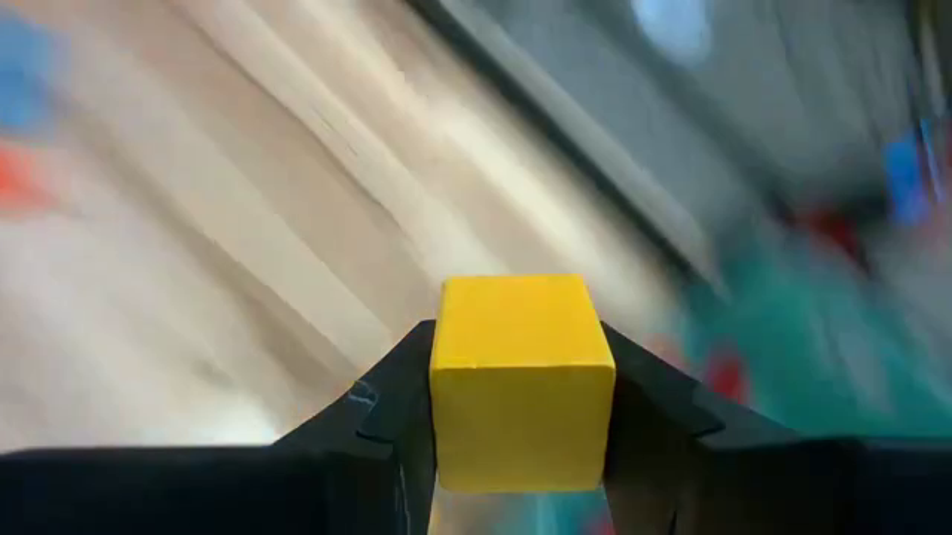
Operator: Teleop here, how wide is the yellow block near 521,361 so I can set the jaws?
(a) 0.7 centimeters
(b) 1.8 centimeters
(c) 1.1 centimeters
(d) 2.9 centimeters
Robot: (d) 2.9 centimeters
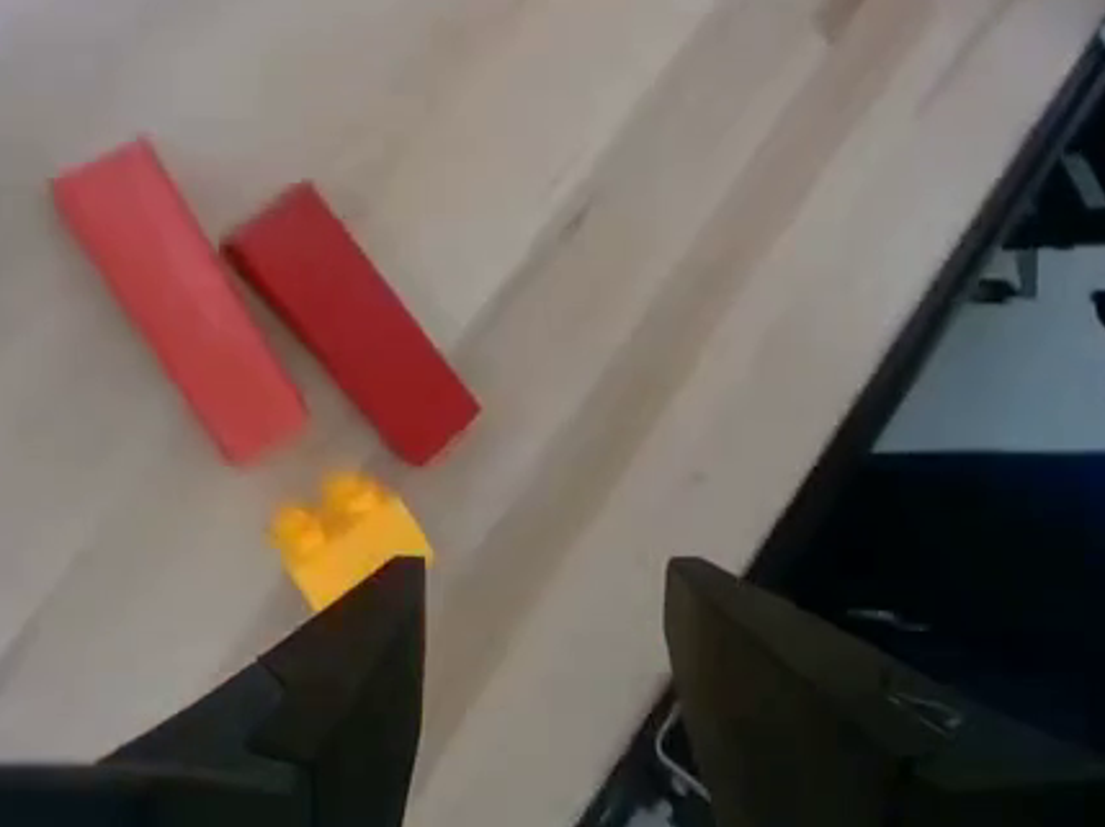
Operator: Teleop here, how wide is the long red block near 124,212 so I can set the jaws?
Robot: 2.3 centimeters
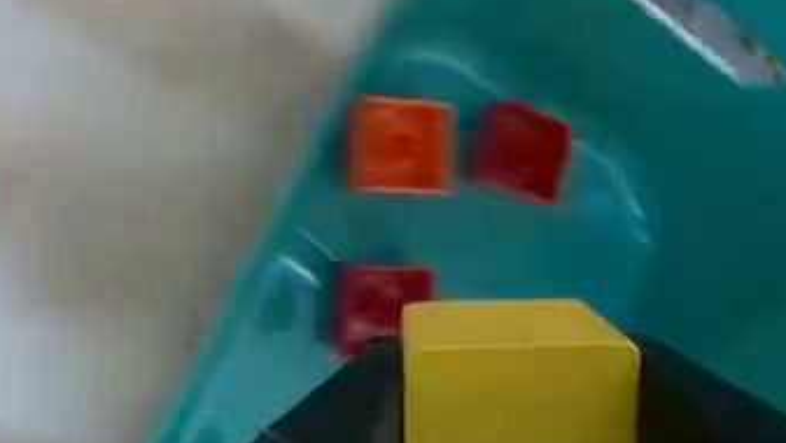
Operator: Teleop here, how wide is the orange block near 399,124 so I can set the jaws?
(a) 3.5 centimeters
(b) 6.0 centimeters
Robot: (a) 3.5 centimeters
